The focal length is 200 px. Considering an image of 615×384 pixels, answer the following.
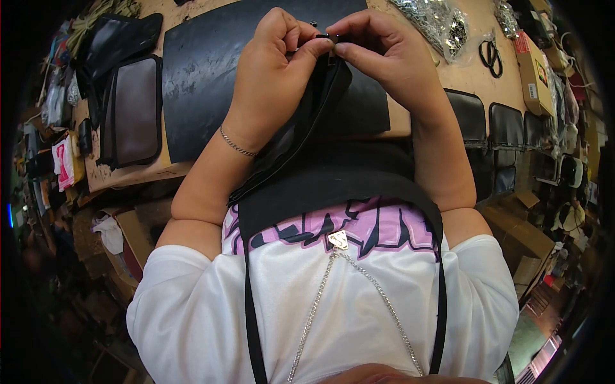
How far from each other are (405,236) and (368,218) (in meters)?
0.041

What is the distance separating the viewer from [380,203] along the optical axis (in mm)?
191

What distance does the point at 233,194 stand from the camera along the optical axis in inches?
8.30

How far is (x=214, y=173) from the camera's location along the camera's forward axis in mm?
197

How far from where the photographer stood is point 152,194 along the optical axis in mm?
996

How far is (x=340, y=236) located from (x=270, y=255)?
0.070 m

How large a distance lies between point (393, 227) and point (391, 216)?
13 mm

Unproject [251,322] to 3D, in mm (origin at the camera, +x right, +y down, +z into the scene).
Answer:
(-50, 108, 126)

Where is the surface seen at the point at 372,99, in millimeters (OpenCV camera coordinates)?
(97, -147, 289)

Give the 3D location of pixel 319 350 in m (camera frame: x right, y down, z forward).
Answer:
(0.005, 0.132, 0.122)

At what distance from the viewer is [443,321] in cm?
11.8

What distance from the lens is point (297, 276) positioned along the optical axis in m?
0.151

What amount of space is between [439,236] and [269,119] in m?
0.212

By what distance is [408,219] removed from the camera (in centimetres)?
17.9

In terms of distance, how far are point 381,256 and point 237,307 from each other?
13.3 cm

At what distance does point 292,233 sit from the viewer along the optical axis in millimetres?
176

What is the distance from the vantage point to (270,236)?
175mm

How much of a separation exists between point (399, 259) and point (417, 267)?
0.084 feet
